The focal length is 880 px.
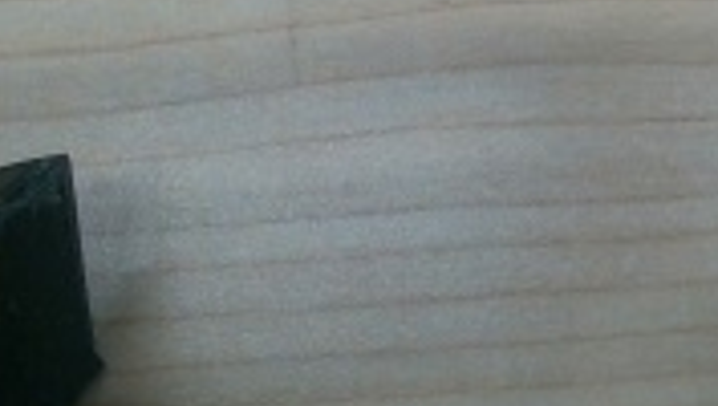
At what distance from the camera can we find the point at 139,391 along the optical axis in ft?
0.323

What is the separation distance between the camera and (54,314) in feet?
0.263

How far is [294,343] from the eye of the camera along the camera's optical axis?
0.325 ft

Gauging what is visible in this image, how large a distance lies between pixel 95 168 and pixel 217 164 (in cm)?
1.5

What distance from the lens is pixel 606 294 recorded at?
98mm

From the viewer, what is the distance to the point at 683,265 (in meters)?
0.098

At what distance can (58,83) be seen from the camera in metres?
0.114

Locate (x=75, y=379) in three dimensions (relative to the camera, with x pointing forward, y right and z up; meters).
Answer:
(0.088, -0.027, -0.017)

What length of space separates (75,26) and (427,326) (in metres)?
0.060

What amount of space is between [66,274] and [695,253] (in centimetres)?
6.7

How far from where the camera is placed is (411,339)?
0.322 ft

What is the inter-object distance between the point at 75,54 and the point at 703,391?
86mm

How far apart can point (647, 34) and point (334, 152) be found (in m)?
0.043

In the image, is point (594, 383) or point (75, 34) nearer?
point (594, 383)

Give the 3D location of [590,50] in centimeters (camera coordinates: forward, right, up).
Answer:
(10.9, 3.0, 1.9)

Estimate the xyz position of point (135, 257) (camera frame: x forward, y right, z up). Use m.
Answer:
(0.104, -0.025, -0.006)

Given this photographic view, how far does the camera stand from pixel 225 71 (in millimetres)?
112

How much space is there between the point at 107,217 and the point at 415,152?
3.7cm

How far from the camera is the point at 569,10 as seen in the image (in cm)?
11.2

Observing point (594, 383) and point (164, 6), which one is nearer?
point (594, 383)
